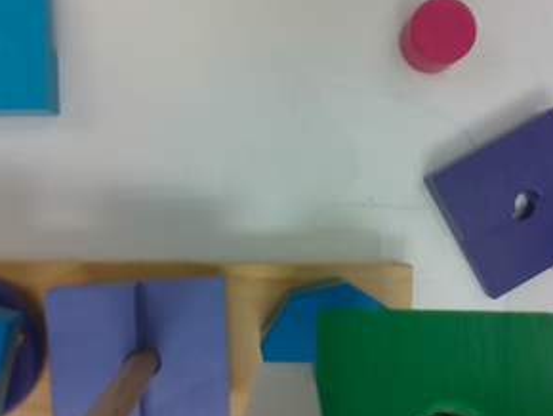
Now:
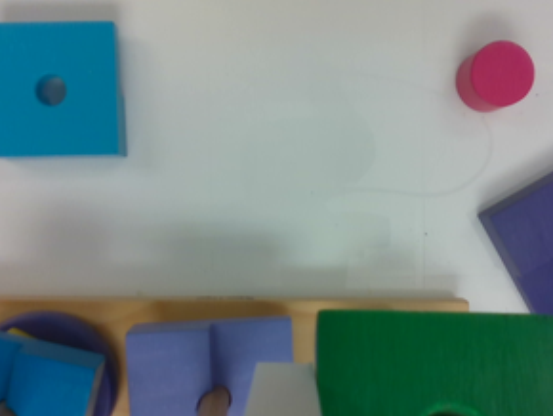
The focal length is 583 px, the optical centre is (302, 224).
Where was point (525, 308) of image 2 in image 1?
[472, 274]
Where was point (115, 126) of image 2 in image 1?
[43, 80]
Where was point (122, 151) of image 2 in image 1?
[54, 109]
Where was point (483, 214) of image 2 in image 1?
[428, 177]
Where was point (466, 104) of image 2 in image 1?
[409, 64]
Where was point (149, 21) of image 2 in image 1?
out of view
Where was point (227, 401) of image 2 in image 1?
[156, 365]
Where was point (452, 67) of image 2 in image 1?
[397, 27]
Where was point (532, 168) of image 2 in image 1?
[479, 131]
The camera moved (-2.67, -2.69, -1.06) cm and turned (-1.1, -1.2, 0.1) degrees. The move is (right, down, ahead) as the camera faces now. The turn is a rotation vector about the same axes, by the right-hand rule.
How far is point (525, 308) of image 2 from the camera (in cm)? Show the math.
Match in image 1: (472, 274)
Lens distortion: small
With the camera's turn undone = (472, 274) rotated by (1.1, 1.2, -0.1) degrees = (485, 263)
Disparity in y = 263 - 308 = -45 px
Pixels from centre = 263 - 224 = 39 px
Depth = (focal length × move down - pixels from centre × move ahead) / disparity = (583 × (-2.69) - 39 × (-1.06)) / (-45) = (-1568.27 - (-41.34)) / (-45) = -1526.93 / (-45) = 33.9 cm
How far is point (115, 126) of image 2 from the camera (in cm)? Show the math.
Match in image 1: (43, 80)
Lens distortion: small
With the camera's turn undone = (43, 80) rotated by (1.1, 1.2, -0.1) degrees = (56, 70)
Disparity in x = 56 - 115 = -59 px
Pixels from centre = 56 - 302 = -246 px
Depth = (focal length × move right - pixels from centre × move ahead) / disparity = (583 × (-2.67) - (-246) × (-1.06)) / (-59) = (-1556.61 - 260.76) / (-59) = -1817.37 / (-59) = 30.8 cm
